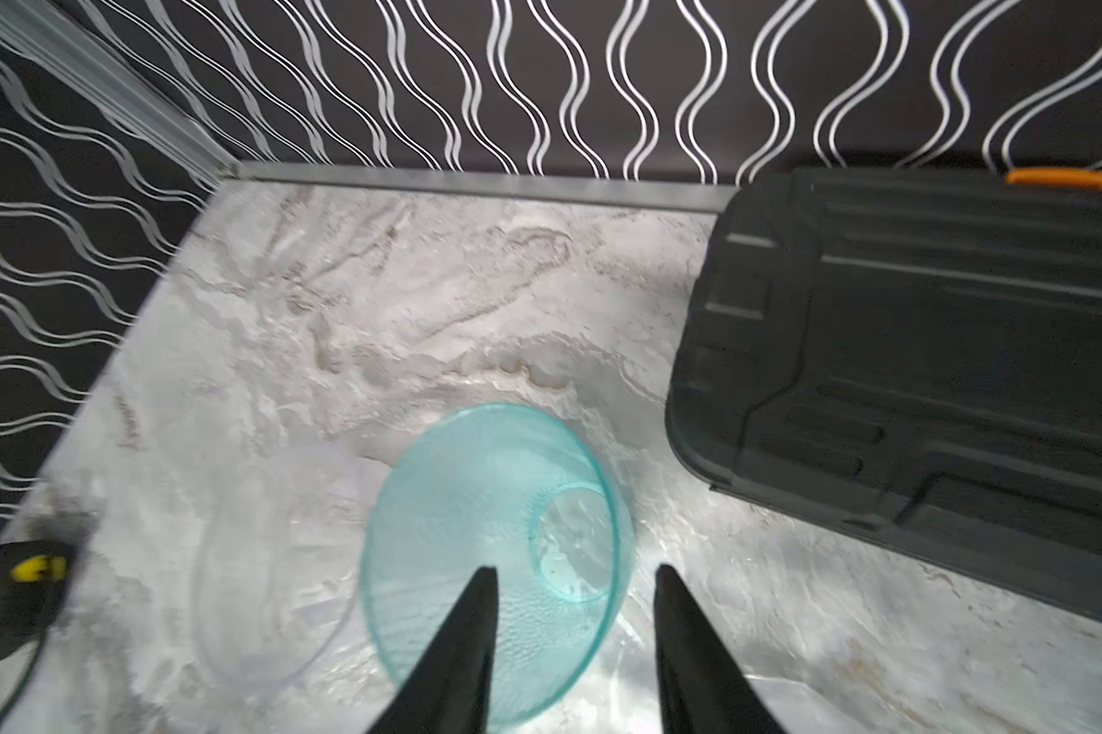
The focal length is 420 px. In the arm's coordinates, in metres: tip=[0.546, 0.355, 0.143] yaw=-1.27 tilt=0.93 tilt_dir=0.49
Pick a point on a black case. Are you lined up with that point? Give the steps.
Black case: pixel (930, 384)
Going straight down, the gripper lands at: (639, 578)
Error right in the picture: about 0.114 m
Error up in the picture: about 0.061 m
Picture right, in the arm's axes = (cos(yaw), sin(yaw)) = (cos(-1.27), sin(-1.27)) = (0.296, -0.955)
Picture up, in the arm's axes = (-sin(yaw), cos(yaw)) = (0.955, 0.296)
Move = error right * picture right + error up * picture up = 0.114 * (0.296, -0.955) + 0.061 * (0.955, 0.296) = (0.092, -0.091) m
Target = tip + move = (0.546, 0.355) + (0.092, -0.091) = (0.638, 0.264) m
Distance to move = sqrt(0.092^2 + (-0.091)^2) = 0.129 m
Lined up (within 0.02 m)? 0.129 >= 0.02, so no
